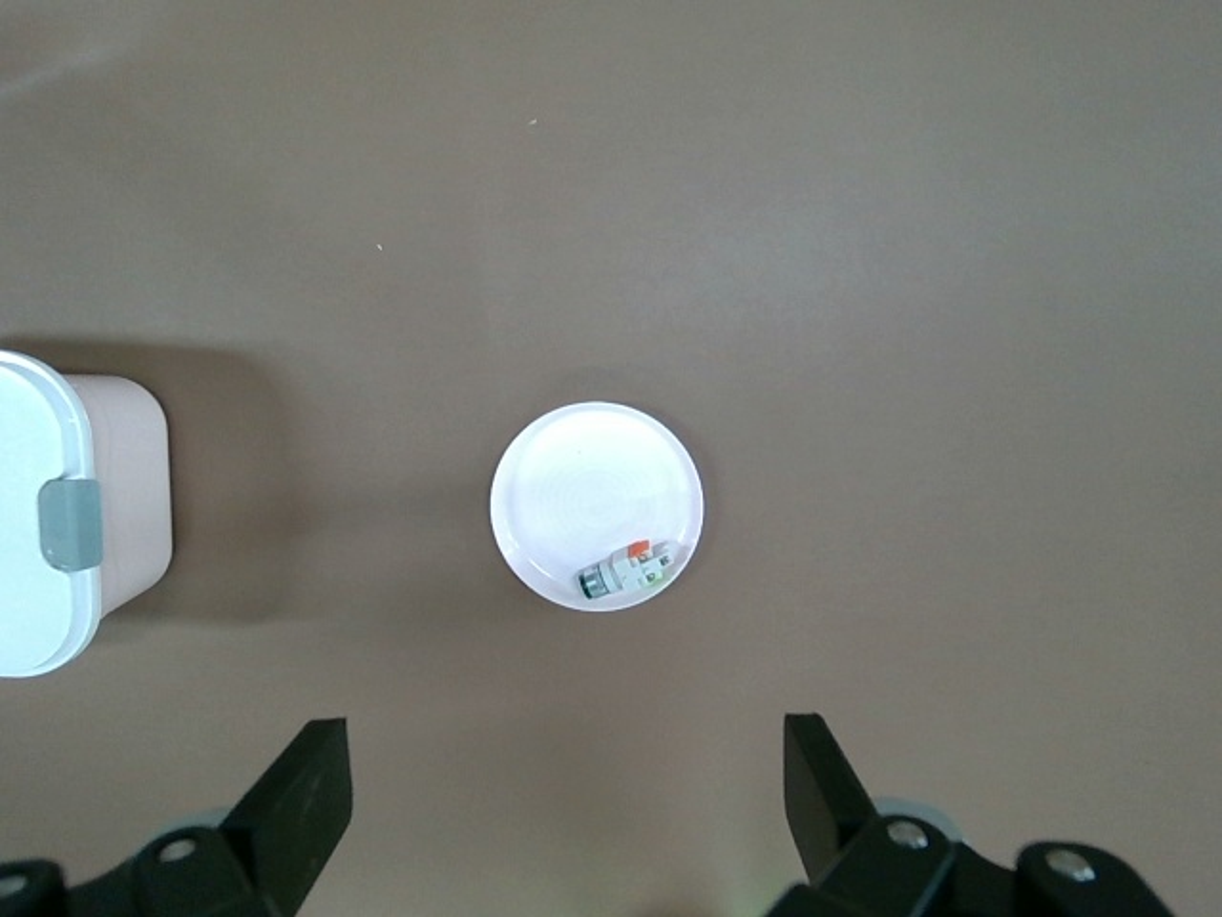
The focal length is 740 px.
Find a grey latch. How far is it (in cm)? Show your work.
Location: (71, 528)
Edge pixels: (69, 478), (69, 572)
Size in the image = 572 − 478 = 94 px
True size ≈ 6.7 cm
Depth = focal length × true size / size in the image = 740 × 6.7 / 94 = 52.7 cm
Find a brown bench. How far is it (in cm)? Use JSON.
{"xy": [919, 249], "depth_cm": 61.9}
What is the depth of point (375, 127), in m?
0.621
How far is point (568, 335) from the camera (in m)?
0.640
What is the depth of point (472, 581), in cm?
67.3
